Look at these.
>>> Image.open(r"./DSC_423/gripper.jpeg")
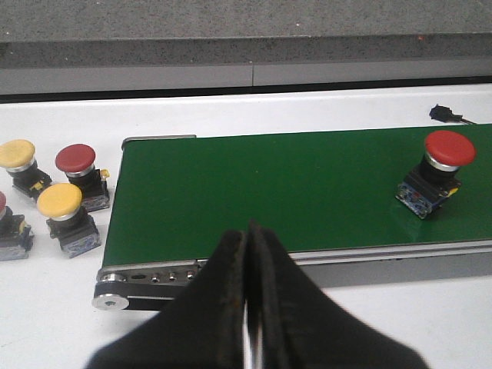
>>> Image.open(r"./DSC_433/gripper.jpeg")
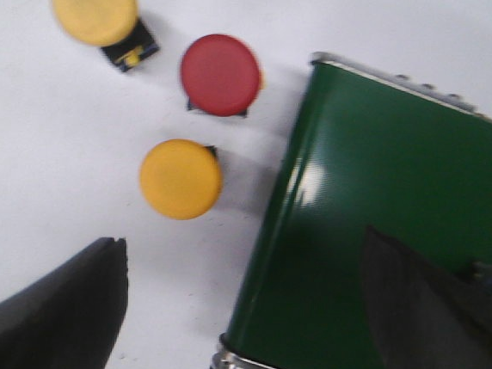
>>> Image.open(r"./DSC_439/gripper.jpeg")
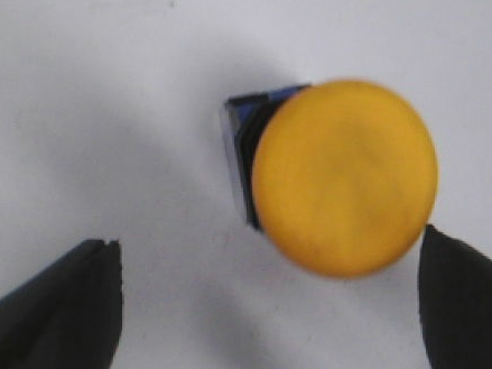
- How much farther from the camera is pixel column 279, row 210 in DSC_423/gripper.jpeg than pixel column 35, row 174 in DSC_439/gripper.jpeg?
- 18.0 centimeters
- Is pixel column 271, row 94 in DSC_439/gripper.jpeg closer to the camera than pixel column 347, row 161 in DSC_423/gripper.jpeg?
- yes
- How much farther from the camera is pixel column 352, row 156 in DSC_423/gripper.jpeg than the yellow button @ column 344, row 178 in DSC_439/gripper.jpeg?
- 29.0 centimeters
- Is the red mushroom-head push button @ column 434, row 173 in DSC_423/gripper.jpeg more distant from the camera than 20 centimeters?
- yes
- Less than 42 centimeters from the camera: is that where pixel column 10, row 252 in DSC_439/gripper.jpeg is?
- yes
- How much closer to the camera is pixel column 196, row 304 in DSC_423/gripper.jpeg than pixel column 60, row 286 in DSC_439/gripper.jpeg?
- 2.1 centimeters
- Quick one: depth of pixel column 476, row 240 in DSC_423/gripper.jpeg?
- 32.9 centimeters
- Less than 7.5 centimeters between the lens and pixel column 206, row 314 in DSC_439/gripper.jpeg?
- no
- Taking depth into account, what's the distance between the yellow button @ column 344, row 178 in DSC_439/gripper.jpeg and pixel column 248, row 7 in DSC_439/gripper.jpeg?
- 8.8 centimeters
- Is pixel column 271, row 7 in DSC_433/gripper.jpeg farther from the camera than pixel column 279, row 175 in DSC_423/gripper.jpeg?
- no
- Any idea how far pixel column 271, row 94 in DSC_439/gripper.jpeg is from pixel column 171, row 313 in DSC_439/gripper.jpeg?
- 7.7 centimeters
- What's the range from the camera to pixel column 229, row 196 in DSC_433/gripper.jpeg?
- 27.2 centimeters
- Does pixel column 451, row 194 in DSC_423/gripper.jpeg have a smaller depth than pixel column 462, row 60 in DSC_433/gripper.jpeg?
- no
